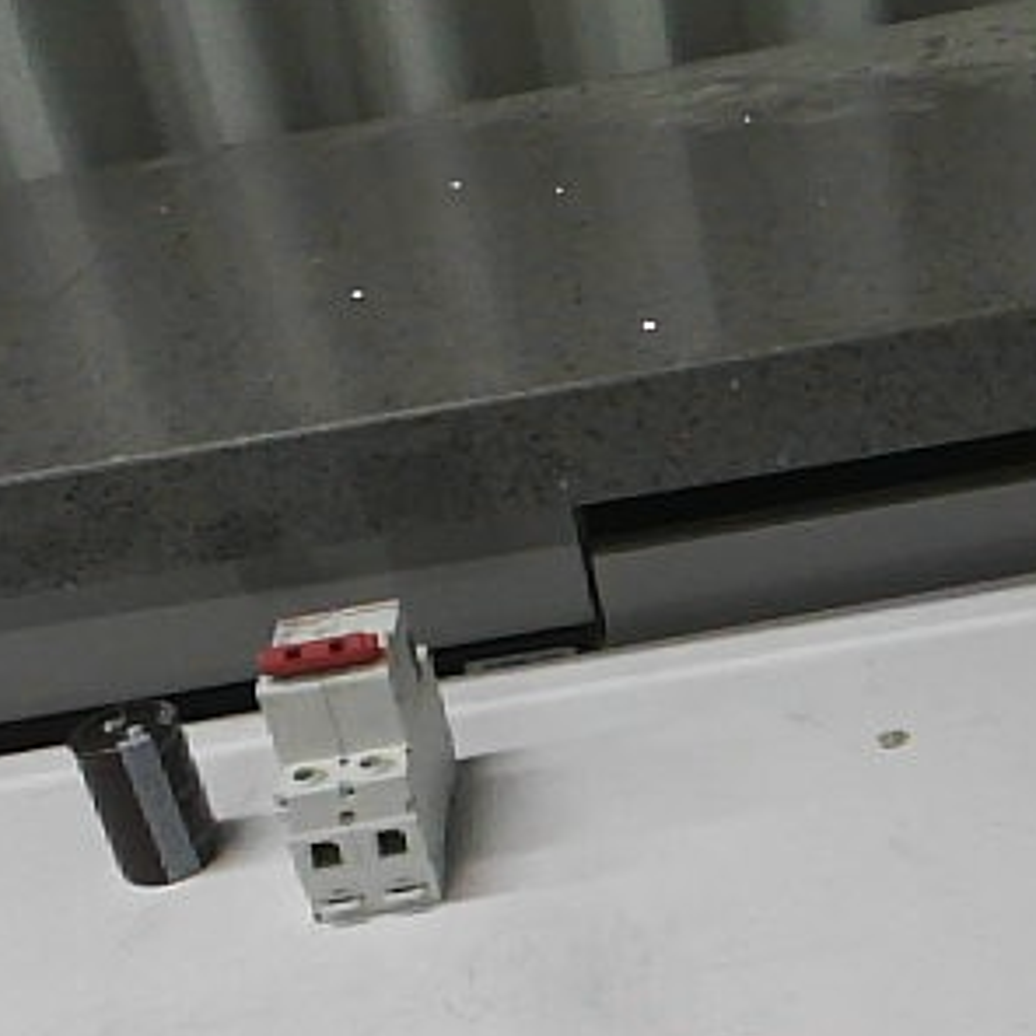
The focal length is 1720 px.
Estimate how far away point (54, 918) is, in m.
0.495
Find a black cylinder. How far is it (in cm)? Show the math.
Location: (138, 764)
Edge pixels: (113, 707), (182, 875)
Apparent size = sqrt((182 - 113)^2 + (875 - 707)^2) = 182 px
Physical size ≈ 5.2 cm
Distance from the camera = focal length * physical size / apparent size = 1720 * 5.2 / 182 = 49.1 cm
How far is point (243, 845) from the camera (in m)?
0.513
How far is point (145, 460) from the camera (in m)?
0.524
